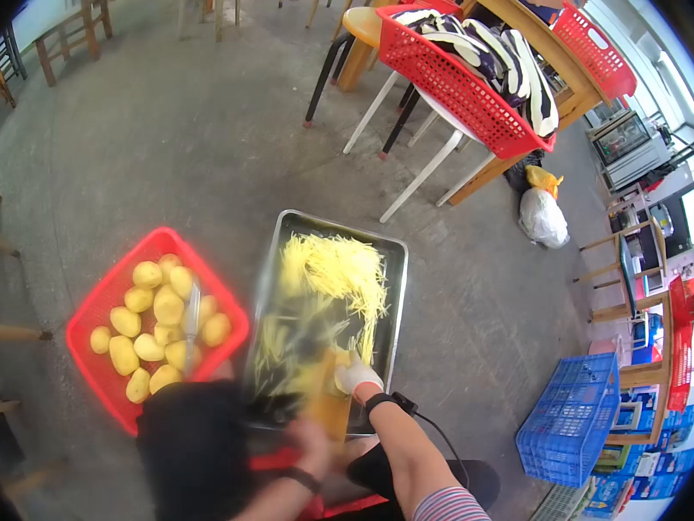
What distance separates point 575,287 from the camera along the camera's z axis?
1.155 m

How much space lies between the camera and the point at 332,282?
67.6 centimetres

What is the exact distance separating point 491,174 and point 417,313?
502 mm

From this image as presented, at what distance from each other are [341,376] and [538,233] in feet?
3.640

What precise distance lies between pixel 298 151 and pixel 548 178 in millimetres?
1126

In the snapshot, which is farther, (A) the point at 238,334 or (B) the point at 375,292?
(B) the point at 375,292

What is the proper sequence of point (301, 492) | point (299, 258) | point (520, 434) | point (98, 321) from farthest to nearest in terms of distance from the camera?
point (520, 434), point (299, 258), point (98, 321), point (301, 492)

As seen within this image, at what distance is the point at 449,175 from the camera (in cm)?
93.0

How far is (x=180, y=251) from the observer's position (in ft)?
1.636

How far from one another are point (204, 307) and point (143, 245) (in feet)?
0.635

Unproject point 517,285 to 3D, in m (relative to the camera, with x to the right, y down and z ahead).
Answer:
(0.727, 0.103, 0.967)

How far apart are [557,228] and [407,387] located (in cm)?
102.4

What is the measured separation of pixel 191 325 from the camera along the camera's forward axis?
0.488 m

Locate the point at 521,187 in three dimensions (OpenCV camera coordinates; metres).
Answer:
(0.872, -0.365, 1.088)

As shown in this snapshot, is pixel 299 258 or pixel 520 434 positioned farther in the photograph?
pixel 520 434

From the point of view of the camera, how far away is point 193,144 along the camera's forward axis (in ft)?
2.094

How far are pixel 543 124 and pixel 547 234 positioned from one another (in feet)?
3.042

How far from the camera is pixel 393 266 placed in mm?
761

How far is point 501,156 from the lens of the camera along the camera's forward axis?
0.431m

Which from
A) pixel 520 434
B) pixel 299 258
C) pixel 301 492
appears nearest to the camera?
pixel 301 492

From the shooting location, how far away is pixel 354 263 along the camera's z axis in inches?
27.77

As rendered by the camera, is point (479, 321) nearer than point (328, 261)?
No

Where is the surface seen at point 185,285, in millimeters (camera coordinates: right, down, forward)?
(-339, 52, 486)
